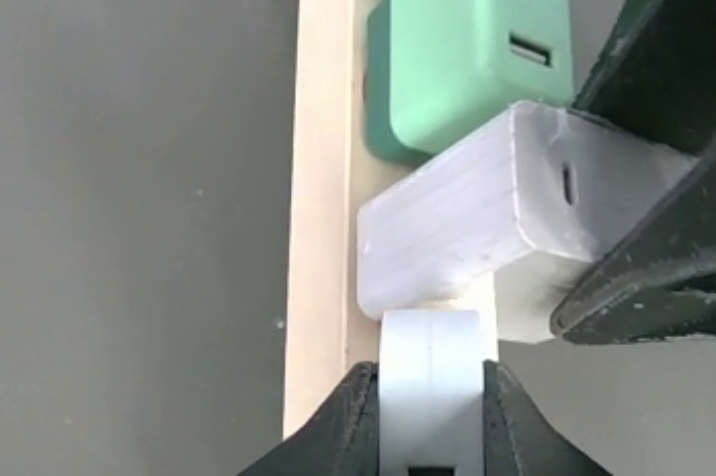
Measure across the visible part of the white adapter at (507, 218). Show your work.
Real span ≈ 3.8 cm
Edge pixels: (434, 158), (580, 278)
Span in the image = √((580 - 434)² + (278 - 158)²) = 189 px
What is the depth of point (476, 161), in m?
0.15
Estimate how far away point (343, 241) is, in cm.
18.0
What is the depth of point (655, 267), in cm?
12.3
